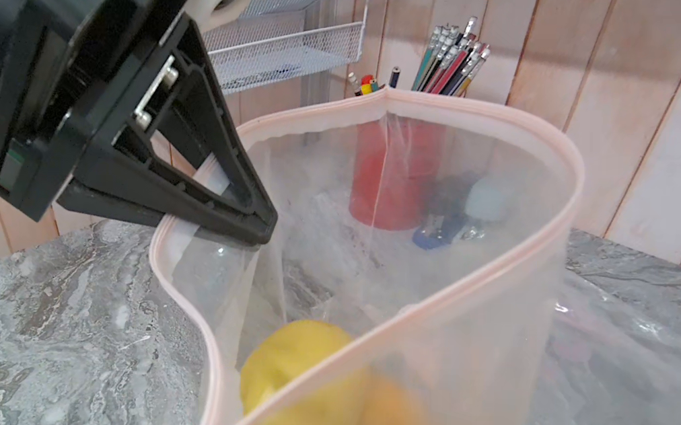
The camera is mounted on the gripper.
I need to know which is nearer the camera, point column 342, row 116 or point column 295, row 59. Reply in plain English. Point column 342, row 116 is nearer.
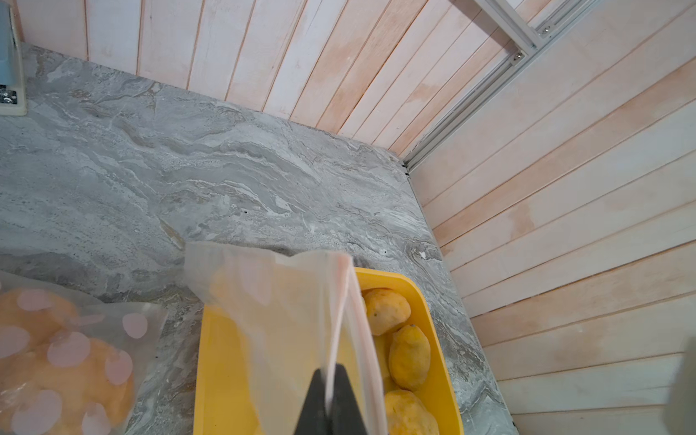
I need to know which is nearer the camera, point column 65, row 275 or the potatoes at column 409, row 356. Reply in plain English. Point column 65, row 275 is nearer.
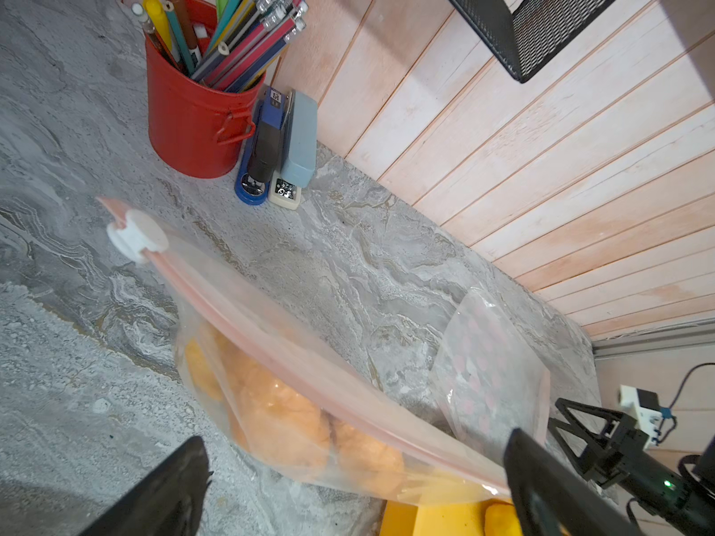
I need to know which is nearer the camera, point column 140, row 340 or point column 363, row 295. Reply in plain English. Point column 140, row 340 is nearer.
